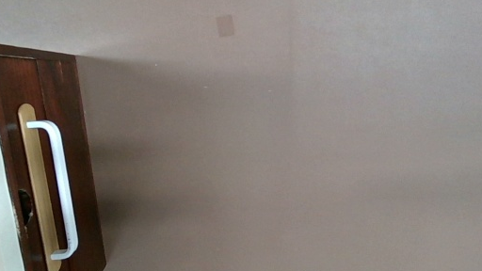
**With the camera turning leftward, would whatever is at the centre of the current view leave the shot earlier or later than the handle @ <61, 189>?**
earlier

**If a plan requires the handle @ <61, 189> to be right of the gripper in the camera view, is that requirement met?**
no

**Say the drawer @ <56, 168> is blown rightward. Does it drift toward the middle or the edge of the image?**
the middle

